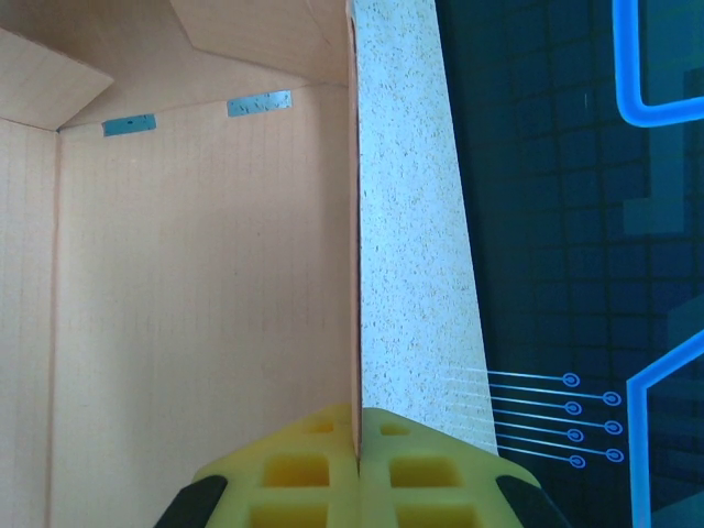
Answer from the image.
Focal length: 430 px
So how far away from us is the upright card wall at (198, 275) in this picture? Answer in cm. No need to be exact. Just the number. 12
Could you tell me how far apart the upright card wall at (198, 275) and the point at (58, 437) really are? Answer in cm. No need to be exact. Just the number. 7
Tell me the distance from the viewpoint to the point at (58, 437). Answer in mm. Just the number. 126
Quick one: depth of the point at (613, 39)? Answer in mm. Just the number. 362
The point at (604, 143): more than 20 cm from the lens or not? yes
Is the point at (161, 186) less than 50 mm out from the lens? no
